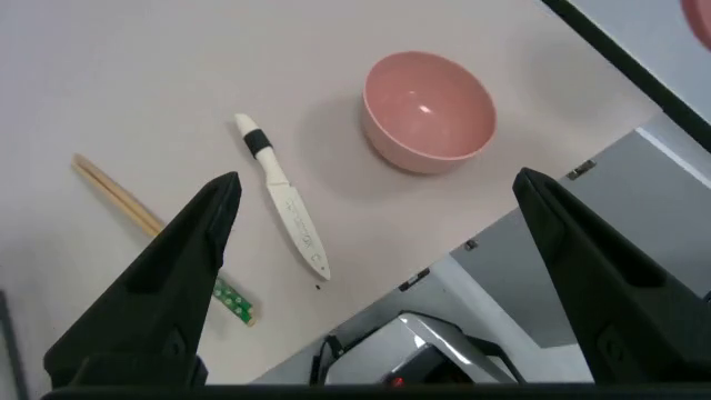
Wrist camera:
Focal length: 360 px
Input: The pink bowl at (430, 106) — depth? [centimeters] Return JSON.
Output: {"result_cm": 45.0}
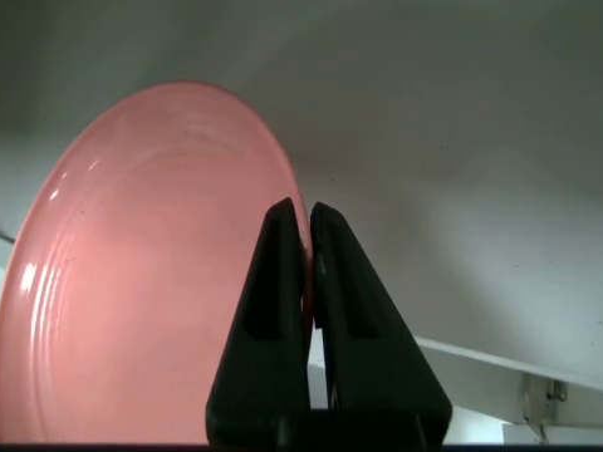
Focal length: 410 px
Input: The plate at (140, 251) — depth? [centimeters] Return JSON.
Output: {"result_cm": 16.4}
